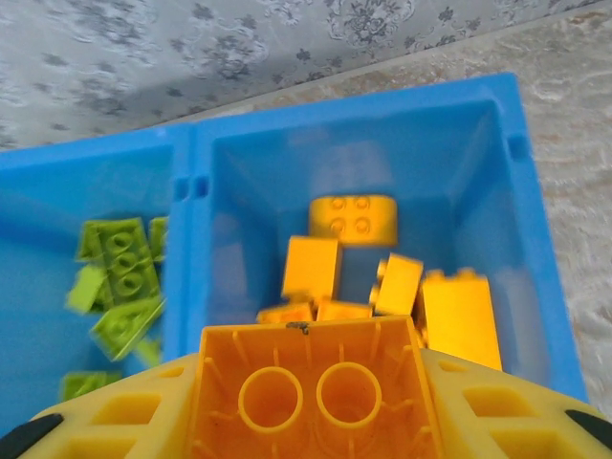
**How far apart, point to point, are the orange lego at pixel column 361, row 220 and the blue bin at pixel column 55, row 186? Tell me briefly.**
It's about 7.6 inches.

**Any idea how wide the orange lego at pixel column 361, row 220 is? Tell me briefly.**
1.3 inches or so.

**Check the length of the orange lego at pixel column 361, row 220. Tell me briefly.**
Roughly 2.3 inches at its longest.

